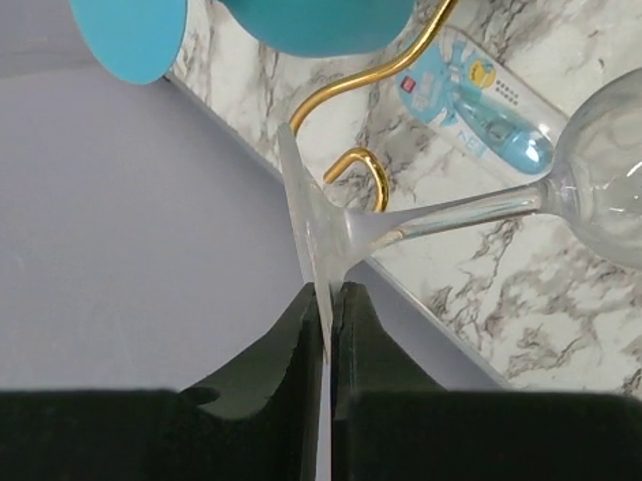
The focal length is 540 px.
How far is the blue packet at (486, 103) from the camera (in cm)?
43.2
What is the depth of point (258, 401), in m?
0.070
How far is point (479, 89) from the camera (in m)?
0.418
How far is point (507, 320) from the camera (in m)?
0.480
